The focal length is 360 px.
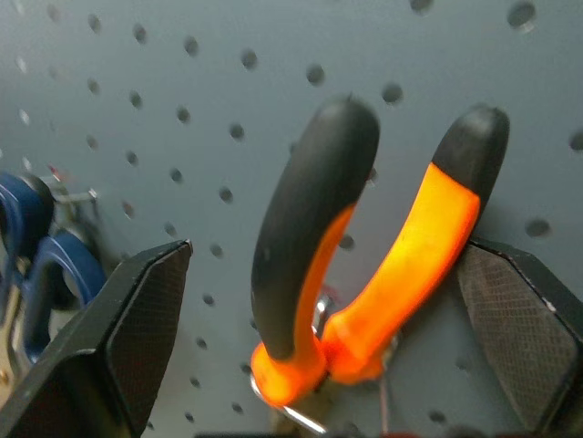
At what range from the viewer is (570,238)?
0.311ft

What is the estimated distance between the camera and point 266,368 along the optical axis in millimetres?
99

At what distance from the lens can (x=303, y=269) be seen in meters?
0.07

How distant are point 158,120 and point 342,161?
0.329 ft

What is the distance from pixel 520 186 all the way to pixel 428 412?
81 millimetres

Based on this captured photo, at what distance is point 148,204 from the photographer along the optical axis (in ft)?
0.50

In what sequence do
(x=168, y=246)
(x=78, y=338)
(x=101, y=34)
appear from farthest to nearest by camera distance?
(x=101, y=34) > (x=168, y=246) > (x=78, y=338)

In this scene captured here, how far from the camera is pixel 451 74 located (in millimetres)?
95

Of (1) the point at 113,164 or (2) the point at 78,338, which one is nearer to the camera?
(2) the point at 78,338

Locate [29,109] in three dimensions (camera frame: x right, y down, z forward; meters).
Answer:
(-0.124, -0.053, 0.170)

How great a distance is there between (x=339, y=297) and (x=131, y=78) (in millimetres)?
115

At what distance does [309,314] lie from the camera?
8.1 centimetres

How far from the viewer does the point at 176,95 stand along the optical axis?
0.433ft

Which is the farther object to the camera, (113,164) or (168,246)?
(113,164)

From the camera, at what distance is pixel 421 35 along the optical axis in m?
0.10

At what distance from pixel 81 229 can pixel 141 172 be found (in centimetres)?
4.9

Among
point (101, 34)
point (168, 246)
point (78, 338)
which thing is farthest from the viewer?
point (101, 34)

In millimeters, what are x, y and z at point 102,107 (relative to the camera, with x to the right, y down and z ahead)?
(-78, -47, 149)

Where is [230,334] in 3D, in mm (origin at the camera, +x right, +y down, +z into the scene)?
(-24, 49, 152)

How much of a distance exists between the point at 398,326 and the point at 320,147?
6.3 centimetres

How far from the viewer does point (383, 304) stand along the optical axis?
10.0 centimetres

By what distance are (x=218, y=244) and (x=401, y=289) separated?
74mm

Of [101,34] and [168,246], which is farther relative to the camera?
[101,34]
